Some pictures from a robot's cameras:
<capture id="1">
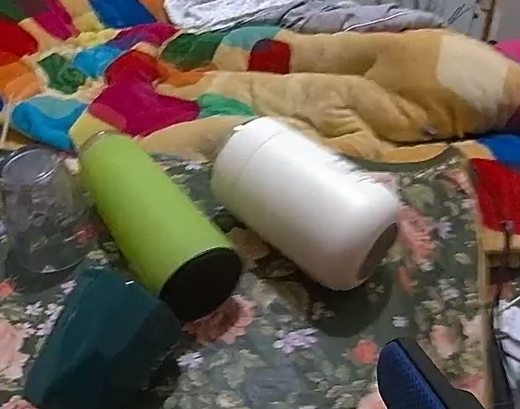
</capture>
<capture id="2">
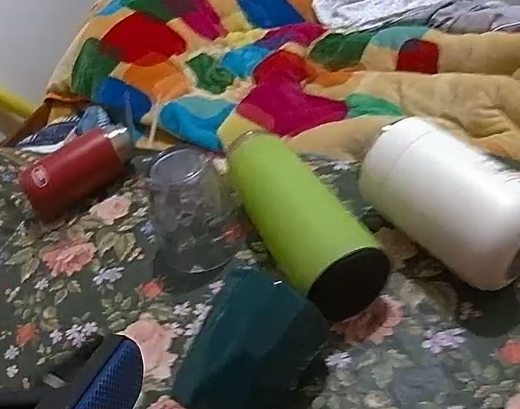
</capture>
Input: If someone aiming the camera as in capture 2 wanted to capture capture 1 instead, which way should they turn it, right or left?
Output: right
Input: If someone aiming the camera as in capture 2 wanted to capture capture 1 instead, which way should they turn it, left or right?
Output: right
